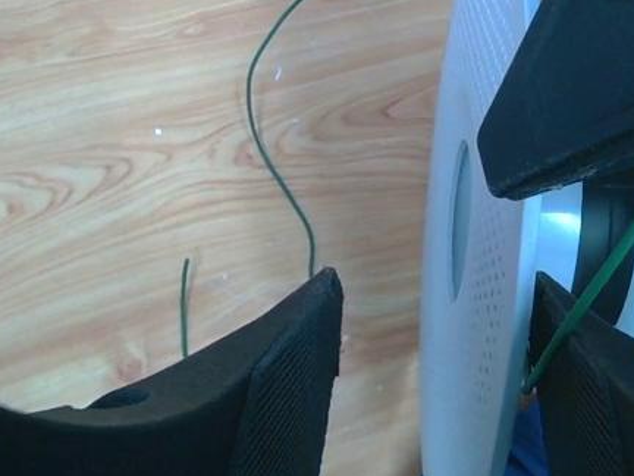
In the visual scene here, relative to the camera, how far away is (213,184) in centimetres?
31.8

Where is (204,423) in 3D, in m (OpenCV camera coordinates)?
(-0.011, 0.019, 0.070)

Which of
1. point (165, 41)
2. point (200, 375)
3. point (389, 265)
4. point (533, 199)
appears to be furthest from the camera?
point (165, 41)

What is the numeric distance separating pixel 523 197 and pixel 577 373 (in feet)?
0.103

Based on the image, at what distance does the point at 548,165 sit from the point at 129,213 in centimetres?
25.4

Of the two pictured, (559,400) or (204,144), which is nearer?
(559,400)

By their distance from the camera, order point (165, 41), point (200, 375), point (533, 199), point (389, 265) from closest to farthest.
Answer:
point (200, 375) < point (533, 199) < point (389, 265) < point (165, 41)

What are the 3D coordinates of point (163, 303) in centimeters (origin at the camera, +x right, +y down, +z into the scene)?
(-6.9, 3.0, 31.1)

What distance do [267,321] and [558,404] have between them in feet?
0.171

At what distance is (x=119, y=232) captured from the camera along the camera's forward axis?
317 millimetres

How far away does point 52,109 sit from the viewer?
32.8 centimetres

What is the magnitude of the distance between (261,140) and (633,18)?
0.245 meters

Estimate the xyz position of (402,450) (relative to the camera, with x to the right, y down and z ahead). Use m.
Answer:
(0.040, 0.098, 0.294)

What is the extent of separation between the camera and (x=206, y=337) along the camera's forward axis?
30.8 cm

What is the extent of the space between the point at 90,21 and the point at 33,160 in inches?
2.93

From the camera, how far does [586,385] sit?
8.6 centimetres

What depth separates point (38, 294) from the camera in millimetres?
316

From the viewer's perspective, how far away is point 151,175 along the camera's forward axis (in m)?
0.320

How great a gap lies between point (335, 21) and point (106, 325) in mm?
184

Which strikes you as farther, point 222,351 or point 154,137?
point 154,137

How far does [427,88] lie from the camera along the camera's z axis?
0.318m

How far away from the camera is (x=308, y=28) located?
32.6 centimetres

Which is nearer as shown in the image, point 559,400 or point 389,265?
point 559,400
